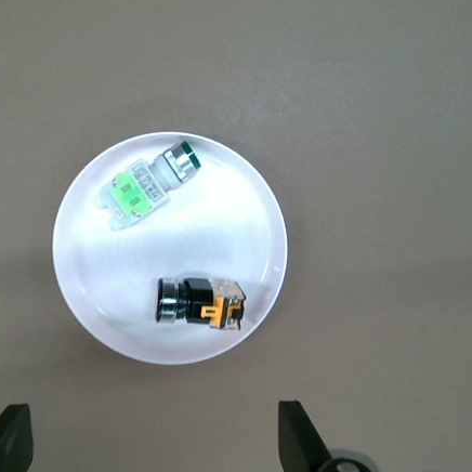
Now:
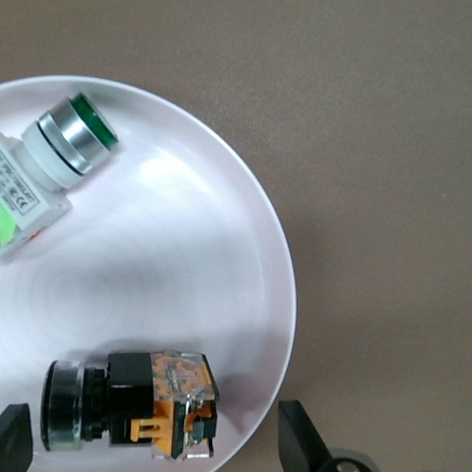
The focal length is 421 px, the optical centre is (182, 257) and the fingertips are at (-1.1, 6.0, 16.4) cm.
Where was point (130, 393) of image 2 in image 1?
[202, 293]
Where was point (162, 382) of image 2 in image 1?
[217, 290]
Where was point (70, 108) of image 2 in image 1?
[181, 148]
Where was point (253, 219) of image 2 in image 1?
[267, 211]
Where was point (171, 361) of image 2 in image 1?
[219, 283]
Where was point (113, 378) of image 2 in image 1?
[192, 286]
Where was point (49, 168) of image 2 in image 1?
[168, 178]
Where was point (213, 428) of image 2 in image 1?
[241, 314]
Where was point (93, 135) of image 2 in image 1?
[190, 162]
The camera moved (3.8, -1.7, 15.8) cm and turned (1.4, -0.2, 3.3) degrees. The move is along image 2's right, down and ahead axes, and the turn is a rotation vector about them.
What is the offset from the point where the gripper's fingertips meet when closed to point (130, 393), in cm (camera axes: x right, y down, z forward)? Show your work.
In image 1: (202, 293)
Lens distortion: small
With the camera's turn undone = (202, 293) rotated by (-1.4, 0.2, -3.3) degrees = (206, 302)
Disparity in y = 302 − 393 = -91 px
Pixels from centre = 302 − 257 = 45 px
Depth = (focal length × move down − pixels from centre × move ahead) / disparity = (421 × (-1.7) − 45 × 15.8) / (-91) = (-715.7 − 711) / (-91) = -1426.7 / (-91) = 15.7 cm
Right of the camera = (x − centre x) × depth / focal length = (130 − 182) × 15.7 / 421 = -1.9 cm
Down from the camera = (y − centre y) × depth / focal length = (393 − 257) × 15.7 / 421 = 5.1 cm
Offset = (right, down, depth) − fingertips = (-1.9, 5.1, 15.7) − (-1.1, 6.0, 16.4) = (-0.8, -0.9, -0.7) cm
If I closed now, would that point be between the fingertips? yes
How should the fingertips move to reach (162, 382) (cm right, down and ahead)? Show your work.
In image 1: (217, 290)
Lens distortion: small
With the camera's turn undone = (217, 290) rotated by (-1.4, 0.2, -3.3) degrees = (221, 298)
Disparity in y = 298 − 382 = -84 px
Pixels from centre = 298 − 257 = 41 px
Depth = (focal length × move down − pixels from centre × move ahead) / disparity = (421 × (-1.7) − 41 × 15.8) / (-84) = (-715.7 − 647.8) / (-84) = -1363.5 / (-84) = 16.2 cm
Right of the camera = (x − centre x) × depth / focal length = (162 − 182) × 16.2 / 421 = -0.8 cm
Down from the camera = (y − centre y) × depth / focal length = (382 − 257) × 16.2 / 421 = 4.8 cm
Offset = (right, down, depth) − fingertips = (-0.8, 4.8, 16.2) − (-1.1, 6.0, 16.4) = (0.3, -1.2, -0.2) cm
If I closed now, would that point be between the fingertips? maybe
